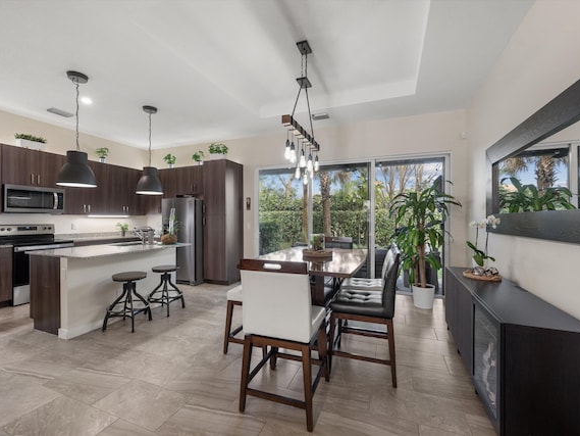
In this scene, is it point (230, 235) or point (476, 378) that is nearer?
point (476, 378)

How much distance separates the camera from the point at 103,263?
10.6ft

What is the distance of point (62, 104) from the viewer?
3.96 m

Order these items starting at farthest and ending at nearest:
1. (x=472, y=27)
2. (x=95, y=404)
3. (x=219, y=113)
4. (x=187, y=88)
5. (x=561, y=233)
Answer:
(x=219, y=113) → (x=187, y=88) → (x=472, y=27) → (x=95, y=404) → (x=561, y=233)

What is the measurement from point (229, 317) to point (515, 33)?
3.51 m

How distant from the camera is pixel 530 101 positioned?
201 cm

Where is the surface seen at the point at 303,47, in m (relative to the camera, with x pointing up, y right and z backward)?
(1.72, 0.13, -2.69)

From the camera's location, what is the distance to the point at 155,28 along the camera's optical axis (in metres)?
2.40

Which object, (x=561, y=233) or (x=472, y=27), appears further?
(x=472, y=27)

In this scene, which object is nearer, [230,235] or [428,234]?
[428,234]

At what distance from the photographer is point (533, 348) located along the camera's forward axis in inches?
51.1

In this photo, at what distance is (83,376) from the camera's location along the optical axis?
2.16 metres

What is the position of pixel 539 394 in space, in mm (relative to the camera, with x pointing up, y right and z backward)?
(-852, 1208, -1283)

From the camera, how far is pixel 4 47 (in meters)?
2.64

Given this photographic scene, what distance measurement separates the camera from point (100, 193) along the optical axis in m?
5.15

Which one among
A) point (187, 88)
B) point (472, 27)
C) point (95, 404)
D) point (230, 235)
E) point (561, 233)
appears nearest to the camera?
point (561, 233)

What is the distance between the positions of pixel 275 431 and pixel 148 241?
3221 mm

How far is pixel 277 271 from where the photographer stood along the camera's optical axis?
1.64 m

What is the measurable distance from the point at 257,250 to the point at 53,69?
12.7 ft

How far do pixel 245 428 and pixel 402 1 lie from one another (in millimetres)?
3301

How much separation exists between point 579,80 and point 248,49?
2.63 meters

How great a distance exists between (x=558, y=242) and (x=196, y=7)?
312 centimetres

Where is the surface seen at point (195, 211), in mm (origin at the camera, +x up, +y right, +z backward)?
(119, -1796, -5057)
